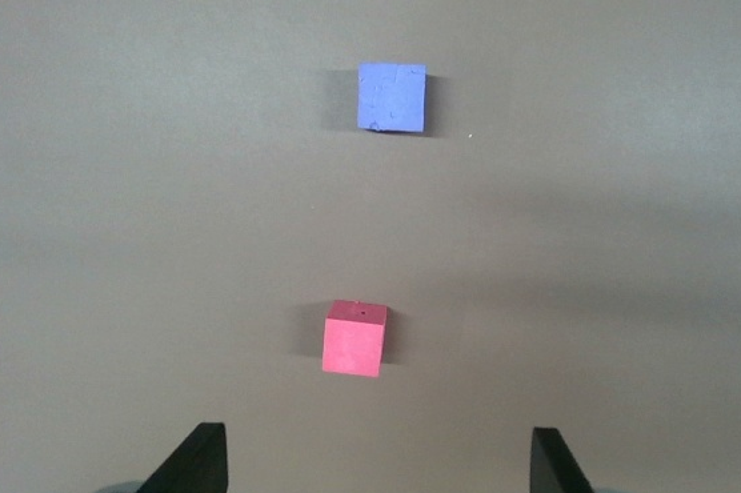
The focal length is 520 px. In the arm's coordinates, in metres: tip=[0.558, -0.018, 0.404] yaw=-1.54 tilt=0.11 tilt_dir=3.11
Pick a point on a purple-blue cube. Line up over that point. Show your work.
Purple-blue cube: pixel (391, 101)
Spot straight below the gripper: (405, 244)
Gap right in the picture ≈ -0.009 m
Gap up in the picture ≈ 0.144 m
Picture right, in the arm's axes = (cos(yaw), sin(yaw)) = (cos(-1.54), sin(-1.54)) = (0.031, -1.000)
Picture up, in the arm's axes = (-sin(yaw), cos(yaw)) = (1.000, 0.031)
Move = gap right × picture right + gap up × picture up = -0.009 × (0.031, -1.000) + 0.144 × (1.000, 0.031) = (0.144, 0.013) m
New position = tip + move = (0.558, -0.018) + (0.144, 0.013) = (0.702, -0.005) m
Distance to move = √(0.144² + 0.013²) = 0.145 m
Lined up to begin with (within 0.02 m)? 0.145 ≥ 0.02, so no
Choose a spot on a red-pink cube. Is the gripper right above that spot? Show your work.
Red-pink cube: pixel (352, 349)
Spot straight below the gripper: (405, 244)
Gap right in the picture ≈ -0.055 m
Gap up in the picture ≈ -0.101 m
Picture right, in the arm's axes = (cos(yaw), sin(yaw)) = (cos(-1.54), sin(-1.54)) = (0.031, -1.000)
Picture up, in the arm's axes = (-sin(yaw), cos(yaw)) = (1.000, 0.031)
Move = gap right × picture right + gap up × picture up = -0.055 × (0.031, -1.000) + (-0.101) × (1.000, 0.031) = (-0.103, 0.052) m
New position = tip + move = (0.558, -0.018) + (-0.103, 0.052) = (0.455, 0.034) m
Distance to move = √((-0.103)² + 0.052²) = 0.115 m
Lined up (within 0.02 m)? 0.115 ≥ 0.02, so no
